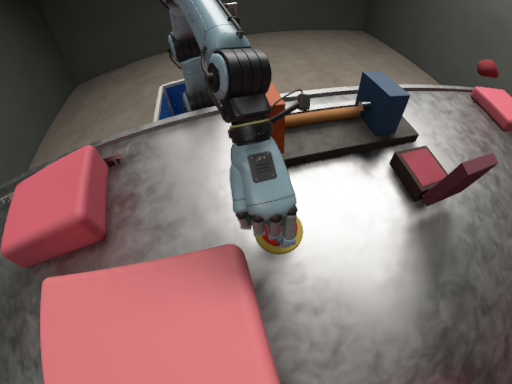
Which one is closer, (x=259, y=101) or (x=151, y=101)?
(x=259, y=101)

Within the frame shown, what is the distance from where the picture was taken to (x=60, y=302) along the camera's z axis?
0.33 meters

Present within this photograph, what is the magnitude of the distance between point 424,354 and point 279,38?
4.29 m

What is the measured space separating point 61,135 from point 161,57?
2.10 meters

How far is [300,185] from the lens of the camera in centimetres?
58.0

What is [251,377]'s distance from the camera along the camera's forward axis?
0.879 feet

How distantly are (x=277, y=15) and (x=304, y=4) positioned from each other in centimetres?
56.5

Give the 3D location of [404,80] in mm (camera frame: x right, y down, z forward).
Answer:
(2035, -1528, 2519)

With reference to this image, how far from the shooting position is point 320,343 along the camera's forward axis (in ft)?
1.21

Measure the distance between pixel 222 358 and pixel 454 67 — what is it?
155.66 inches

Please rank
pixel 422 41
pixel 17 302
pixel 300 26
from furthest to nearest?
pixel 300 26, pixel 422 41, pixel 17 302

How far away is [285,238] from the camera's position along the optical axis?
0.35 m

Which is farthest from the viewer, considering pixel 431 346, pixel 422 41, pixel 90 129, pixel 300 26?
pixel 300 26

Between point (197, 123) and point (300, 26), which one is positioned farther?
point (300, 26)

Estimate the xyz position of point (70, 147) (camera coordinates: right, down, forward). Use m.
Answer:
(-2.218, -0.532, 2.163)

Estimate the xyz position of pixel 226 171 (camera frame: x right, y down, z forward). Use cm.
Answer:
(-7.9, -5.5, 62.2)

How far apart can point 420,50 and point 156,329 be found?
442.2cm

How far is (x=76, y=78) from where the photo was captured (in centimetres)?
322.9

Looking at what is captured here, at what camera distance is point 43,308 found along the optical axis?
0.32 metres

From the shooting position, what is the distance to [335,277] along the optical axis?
1.451 ft

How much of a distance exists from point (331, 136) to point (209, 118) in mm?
408

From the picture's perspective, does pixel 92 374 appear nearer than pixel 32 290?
Yes

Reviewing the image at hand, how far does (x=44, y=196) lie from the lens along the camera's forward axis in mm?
456
